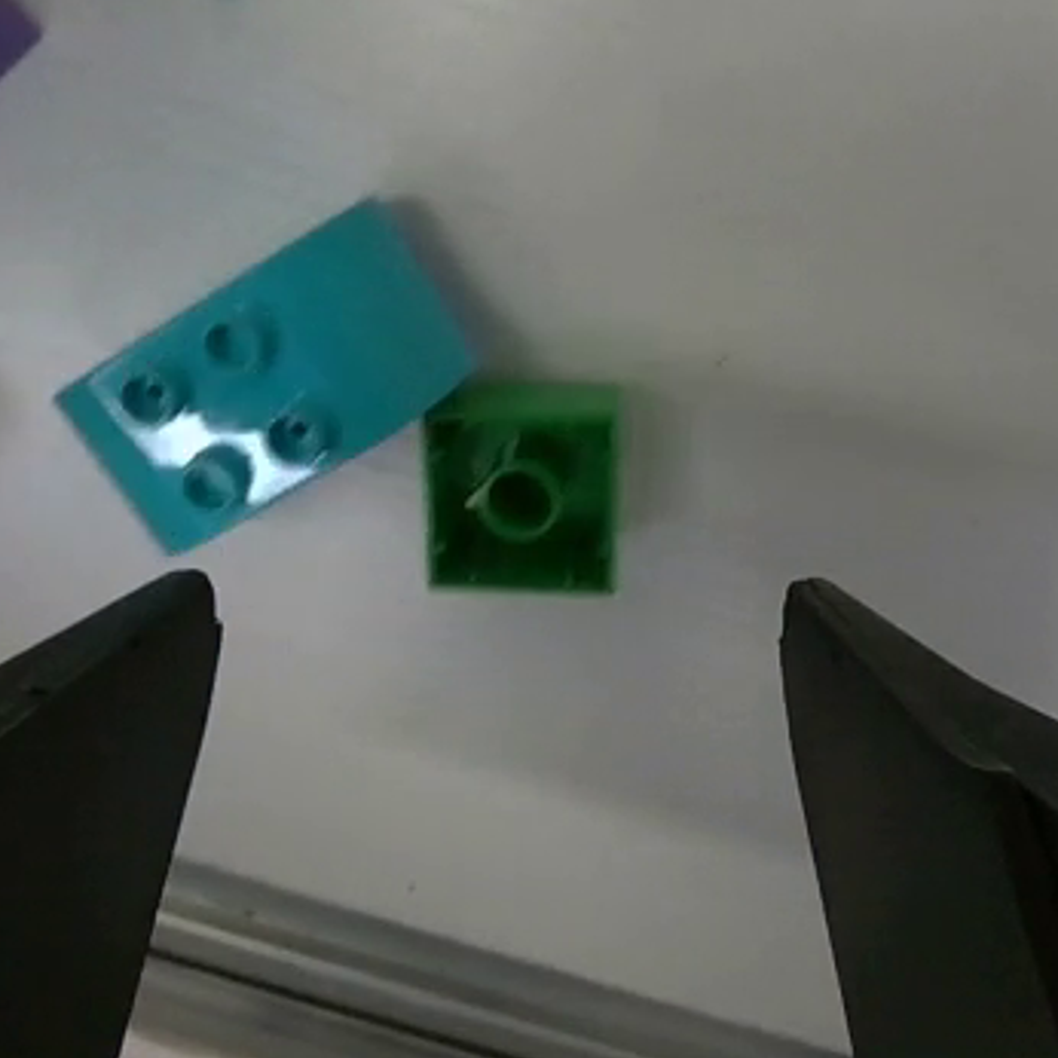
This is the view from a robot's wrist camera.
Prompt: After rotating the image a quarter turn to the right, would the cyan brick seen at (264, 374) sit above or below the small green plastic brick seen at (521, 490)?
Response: above

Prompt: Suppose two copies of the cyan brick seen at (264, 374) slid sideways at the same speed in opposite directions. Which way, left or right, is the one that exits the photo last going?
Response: right

